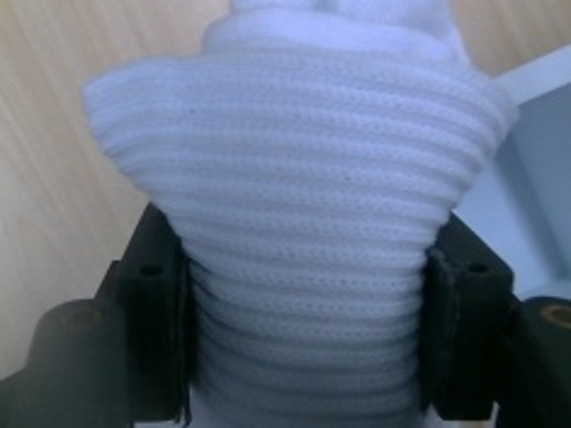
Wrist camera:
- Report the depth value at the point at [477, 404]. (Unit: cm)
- around 8.1 cm
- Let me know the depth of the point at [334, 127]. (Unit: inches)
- around 2.9 in
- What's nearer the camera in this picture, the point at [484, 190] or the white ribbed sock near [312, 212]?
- the white ribbed sock near [312, 212]
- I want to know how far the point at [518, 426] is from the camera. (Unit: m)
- around 0.072 m
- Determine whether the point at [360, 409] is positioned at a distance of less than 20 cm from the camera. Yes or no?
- yes
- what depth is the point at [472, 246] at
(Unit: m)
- around 0.082 m
